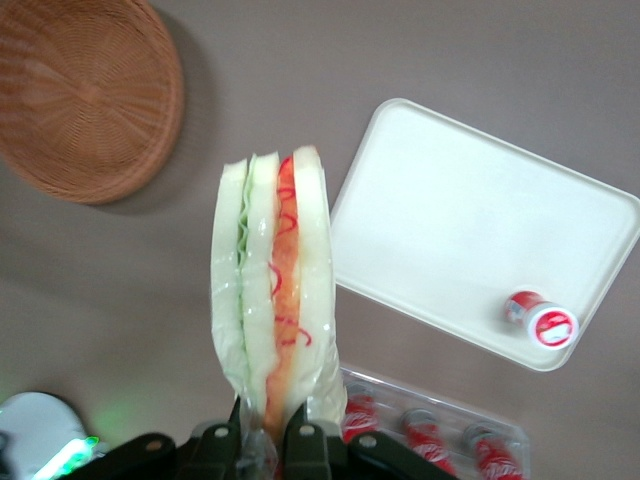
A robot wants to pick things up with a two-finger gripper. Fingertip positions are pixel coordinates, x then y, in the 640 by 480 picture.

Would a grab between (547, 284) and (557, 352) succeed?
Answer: Yes

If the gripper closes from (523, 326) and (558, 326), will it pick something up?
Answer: No

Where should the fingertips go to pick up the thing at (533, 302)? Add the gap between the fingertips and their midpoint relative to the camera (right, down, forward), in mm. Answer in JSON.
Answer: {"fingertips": [[520, 342], [561, 297]], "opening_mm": 74, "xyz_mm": [273, 94, 483]}

